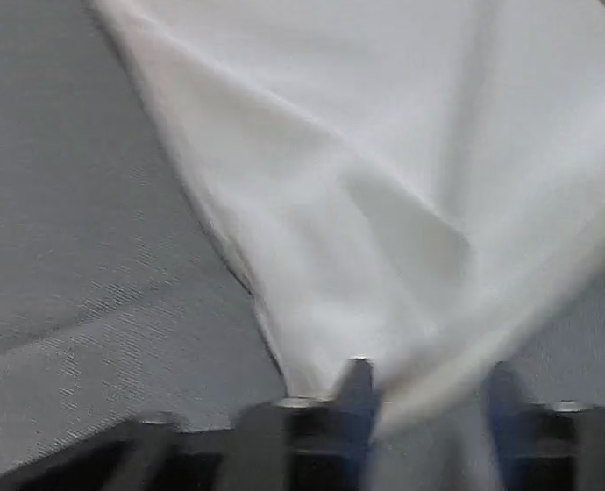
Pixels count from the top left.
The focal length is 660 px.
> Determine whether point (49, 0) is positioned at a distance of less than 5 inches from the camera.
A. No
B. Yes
A
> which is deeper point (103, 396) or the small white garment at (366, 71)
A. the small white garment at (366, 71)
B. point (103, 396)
A
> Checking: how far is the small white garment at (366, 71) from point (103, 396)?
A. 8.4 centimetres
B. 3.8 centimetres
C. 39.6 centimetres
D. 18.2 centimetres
D
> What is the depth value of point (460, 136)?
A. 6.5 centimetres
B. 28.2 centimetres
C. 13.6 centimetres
B
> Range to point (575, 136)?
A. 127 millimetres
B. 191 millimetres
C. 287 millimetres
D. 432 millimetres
C
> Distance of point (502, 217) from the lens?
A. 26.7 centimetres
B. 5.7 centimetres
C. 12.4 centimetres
A
